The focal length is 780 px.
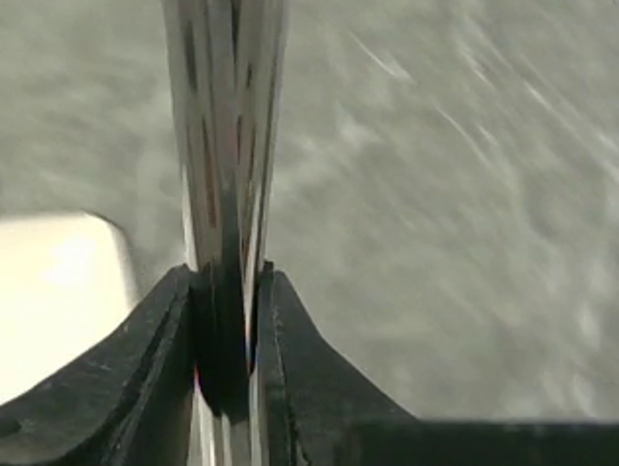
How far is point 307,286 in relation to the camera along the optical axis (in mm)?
427

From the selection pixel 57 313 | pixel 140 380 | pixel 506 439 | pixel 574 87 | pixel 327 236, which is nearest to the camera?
pixel 506 439

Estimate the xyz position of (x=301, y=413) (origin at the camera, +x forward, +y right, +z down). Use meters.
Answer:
(0.081, -0.001, 0.019)

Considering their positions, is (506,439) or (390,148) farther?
(390,148)

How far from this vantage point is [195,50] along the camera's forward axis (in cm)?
10.8

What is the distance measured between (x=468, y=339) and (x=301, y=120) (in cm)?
17.2

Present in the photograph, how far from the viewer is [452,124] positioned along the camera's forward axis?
1.697ft

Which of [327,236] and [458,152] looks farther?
[458,152]

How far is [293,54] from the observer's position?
530 millimetres

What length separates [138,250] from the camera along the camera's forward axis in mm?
420

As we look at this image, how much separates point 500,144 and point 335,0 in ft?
0.543

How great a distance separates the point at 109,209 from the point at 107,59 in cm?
12.1

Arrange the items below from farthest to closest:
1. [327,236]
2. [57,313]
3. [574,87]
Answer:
[574,87]
[327,236]
[57,313]

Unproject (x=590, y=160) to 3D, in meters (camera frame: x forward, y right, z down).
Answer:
(0.520, 0.184, -0.048)

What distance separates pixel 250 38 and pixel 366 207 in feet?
1.167

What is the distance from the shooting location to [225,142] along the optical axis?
0.374 ft

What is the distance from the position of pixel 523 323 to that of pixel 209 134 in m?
0.357

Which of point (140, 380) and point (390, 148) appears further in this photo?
point (390, 148)

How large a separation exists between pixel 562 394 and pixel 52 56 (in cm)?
36.8

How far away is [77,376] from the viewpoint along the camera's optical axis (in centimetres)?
9.2

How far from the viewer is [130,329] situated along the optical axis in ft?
0.362

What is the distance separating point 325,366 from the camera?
3.84 inches

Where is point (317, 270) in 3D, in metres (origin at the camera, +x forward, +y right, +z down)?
(0.434, 0.004, 0.020)
